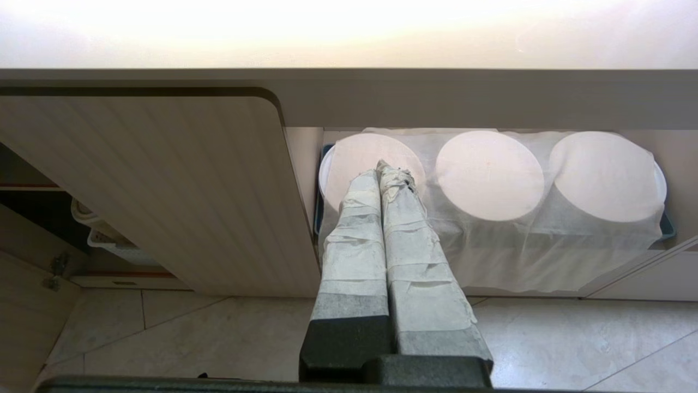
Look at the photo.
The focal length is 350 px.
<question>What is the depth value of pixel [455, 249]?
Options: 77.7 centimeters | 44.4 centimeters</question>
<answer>77.7 centimeters</answer>
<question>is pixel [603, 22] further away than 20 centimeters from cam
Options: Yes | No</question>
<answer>Yes</answer>
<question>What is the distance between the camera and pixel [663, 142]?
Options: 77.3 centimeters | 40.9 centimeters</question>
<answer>77.3 centimeters</answer>
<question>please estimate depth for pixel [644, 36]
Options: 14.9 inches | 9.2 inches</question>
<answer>14.9 inches</answer>
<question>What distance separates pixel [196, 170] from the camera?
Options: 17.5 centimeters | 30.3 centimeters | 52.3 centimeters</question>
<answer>52.3 centimeters</answer>
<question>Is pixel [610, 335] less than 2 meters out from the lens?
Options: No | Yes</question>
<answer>Yes</answer>
